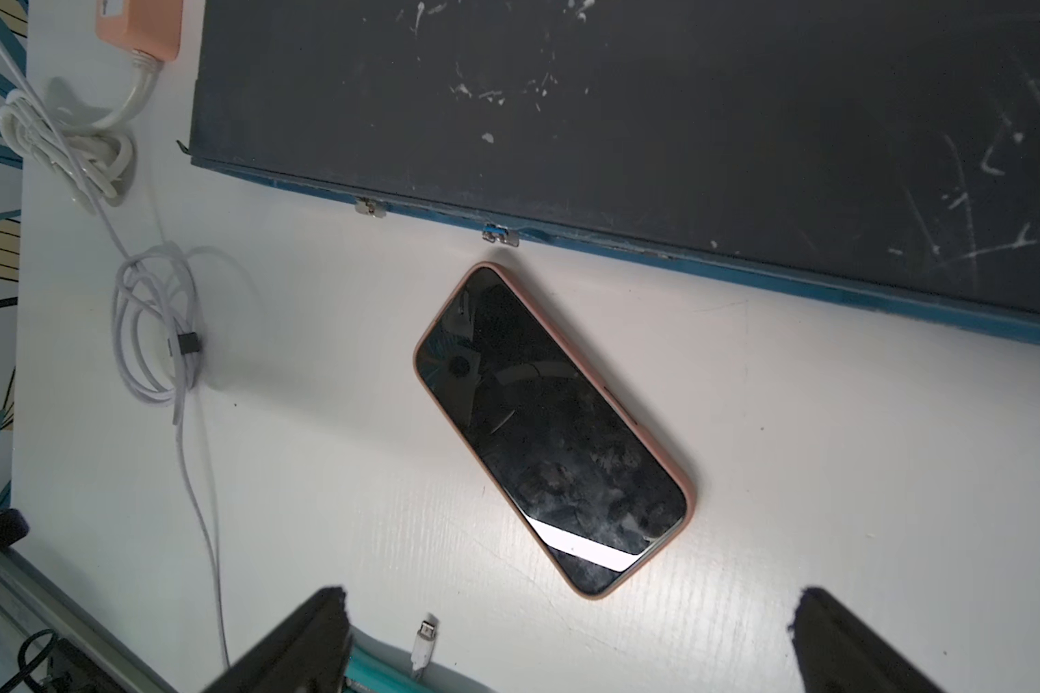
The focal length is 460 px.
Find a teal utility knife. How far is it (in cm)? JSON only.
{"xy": [380, 692], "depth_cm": 26.2}
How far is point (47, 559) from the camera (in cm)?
47.5
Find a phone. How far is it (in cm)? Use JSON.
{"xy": [594, 487], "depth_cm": 21.0}
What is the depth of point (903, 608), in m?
0.17
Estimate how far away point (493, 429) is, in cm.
23.1
